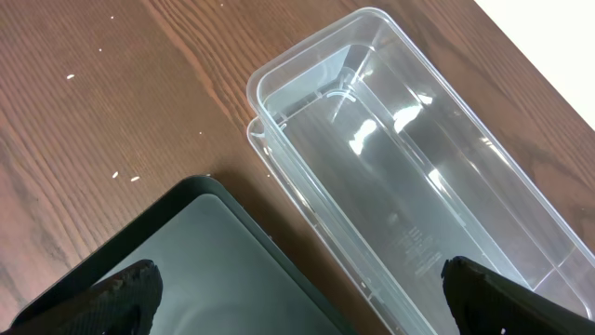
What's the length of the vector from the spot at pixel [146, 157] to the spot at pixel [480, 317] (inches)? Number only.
11.5
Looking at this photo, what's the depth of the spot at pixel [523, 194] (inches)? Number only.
13.2
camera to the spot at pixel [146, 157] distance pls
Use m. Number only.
0.290
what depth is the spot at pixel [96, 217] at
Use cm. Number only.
27.1
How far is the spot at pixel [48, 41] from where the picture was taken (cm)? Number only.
30.6
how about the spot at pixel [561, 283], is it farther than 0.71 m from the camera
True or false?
False
